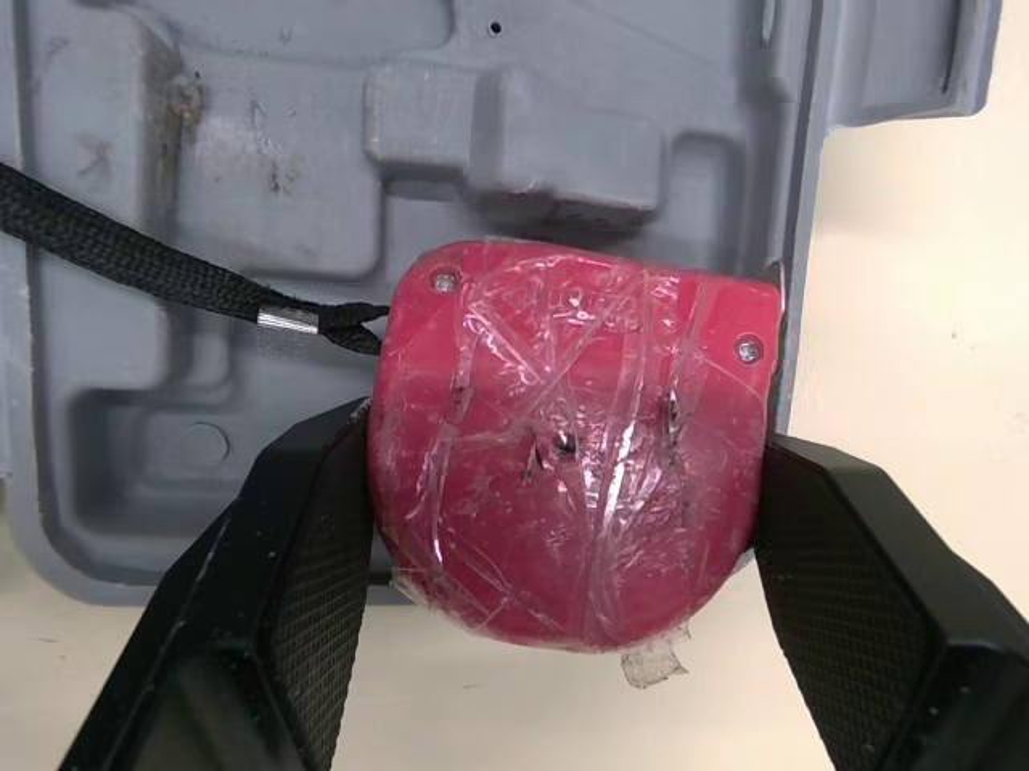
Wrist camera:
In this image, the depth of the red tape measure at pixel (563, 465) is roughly 8.4 cm.
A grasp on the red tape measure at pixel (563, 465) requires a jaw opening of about 5.5 cm.
